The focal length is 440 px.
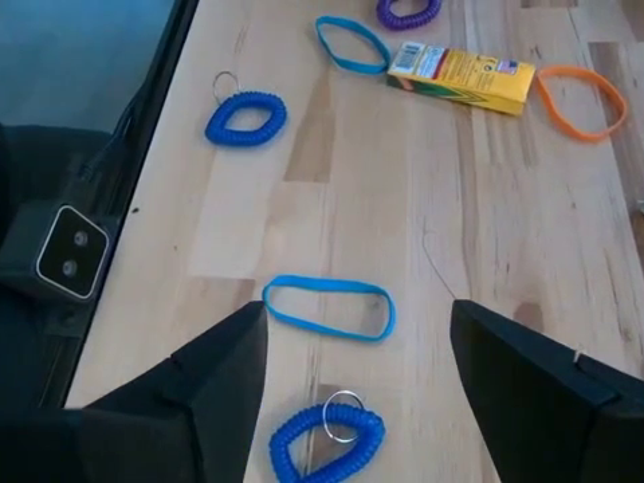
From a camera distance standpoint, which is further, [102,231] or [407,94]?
[407,94]

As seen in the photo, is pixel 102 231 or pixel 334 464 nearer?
pixel 334 464

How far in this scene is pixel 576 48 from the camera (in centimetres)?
31.8

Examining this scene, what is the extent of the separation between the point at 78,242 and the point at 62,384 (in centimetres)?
8.0

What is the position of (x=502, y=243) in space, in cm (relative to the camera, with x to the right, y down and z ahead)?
(10.7, 0.1, 25.7)

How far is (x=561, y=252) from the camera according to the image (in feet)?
0.821

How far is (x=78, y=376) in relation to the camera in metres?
0.245

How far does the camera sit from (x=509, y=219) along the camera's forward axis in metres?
0.263

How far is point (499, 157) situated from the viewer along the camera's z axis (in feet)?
0.928

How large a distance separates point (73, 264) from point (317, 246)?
13.8 cm

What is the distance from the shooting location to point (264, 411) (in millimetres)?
228

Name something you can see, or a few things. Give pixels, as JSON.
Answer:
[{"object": "key ring", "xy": [330, 435]}, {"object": "orange band", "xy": [580, 99]}, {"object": "flat blue band", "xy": [330, 307]}]

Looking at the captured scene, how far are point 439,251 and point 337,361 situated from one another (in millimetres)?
88

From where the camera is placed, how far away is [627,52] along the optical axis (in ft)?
1.024

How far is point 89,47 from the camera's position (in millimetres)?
1614

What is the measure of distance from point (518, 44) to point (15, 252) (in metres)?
0.357

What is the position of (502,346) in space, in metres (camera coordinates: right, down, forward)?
(0.034, 0.020, 0.080)

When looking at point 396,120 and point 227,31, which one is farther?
point 227,31
